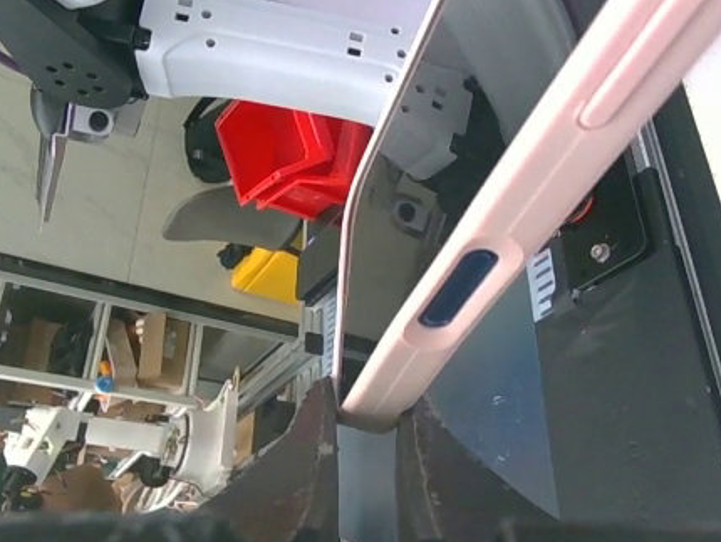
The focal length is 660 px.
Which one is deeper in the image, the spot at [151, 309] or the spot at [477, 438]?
the spot at [151, 309]
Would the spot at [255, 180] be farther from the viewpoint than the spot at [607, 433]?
yes
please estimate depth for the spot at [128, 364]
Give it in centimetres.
roughly 271.7 cm
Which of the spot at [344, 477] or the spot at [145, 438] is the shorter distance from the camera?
the spot at [344, 477]
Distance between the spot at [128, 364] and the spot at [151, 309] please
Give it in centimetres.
roughly 24.9 cm
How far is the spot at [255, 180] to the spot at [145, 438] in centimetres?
roughly 43.9 cm
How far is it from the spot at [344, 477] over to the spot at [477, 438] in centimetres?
roughly 23.6 cm
